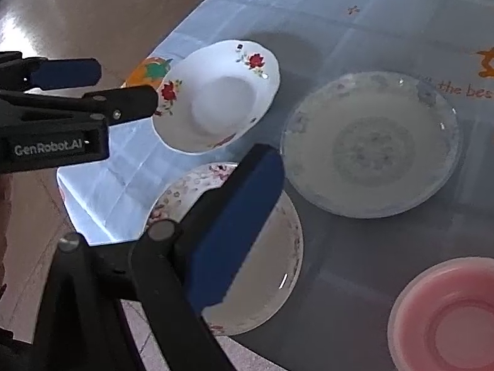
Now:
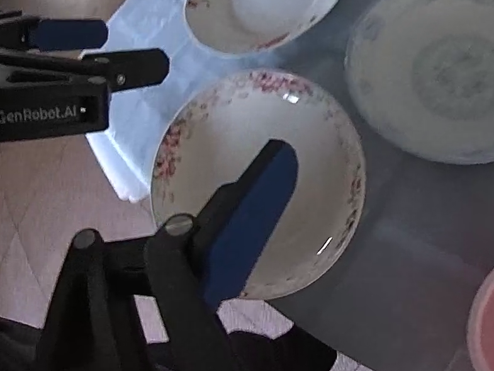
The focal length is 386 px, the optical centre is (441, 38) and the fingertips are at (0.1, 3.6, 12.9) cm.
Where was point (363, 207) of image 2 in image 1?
[303, 258]
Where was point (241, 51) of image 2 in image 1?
[200, 150]
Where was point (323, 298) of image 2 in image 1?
[282, 333]
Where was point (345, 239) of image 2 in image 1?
[292, 282]
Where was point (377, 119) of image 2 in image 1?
[308, 192]
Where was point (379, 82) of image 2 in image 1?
[308, 164]
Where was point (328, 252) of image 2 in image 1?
[280, 293]
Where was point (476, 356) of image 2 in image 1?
[400, 364]
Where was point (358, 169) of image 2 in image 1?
[296, 229]
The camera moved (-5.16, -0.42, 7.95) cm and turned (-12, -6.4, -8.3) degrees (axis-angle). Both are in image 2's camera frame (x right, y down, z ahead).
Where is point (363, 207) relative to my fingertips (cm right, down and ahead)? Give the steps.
Match in image 1: (303, 258)
Lens distortion: too large to triangulate
Depth: about 24.9 cm
Right of the camera: about -5.5 cm
Down from the camera: about 11.9 cm
Offset = (right, down, depth) - fingertips = (-5.5, 11.9, 24.9) - (0.1, 3.6, 12.9) = (-5.6, 8.3, 12.0) cm
Between the fingers? no
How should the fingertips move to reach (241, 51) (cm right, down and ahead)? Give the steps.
Match in image 1: (200, 150)
Lens distortion: too large to triangulate
Depth: about 29.9 cm
Right of the camera: about -17.1 cm
Down from the camera: about 1.1 cm
Offset = (right, down, depth) - fingertips = (-17.1, 1.1, 29.9) - (0.1, 3.6, 12.9) = (-17.2, -2.5, 17.0) cm
Between the fingers? no
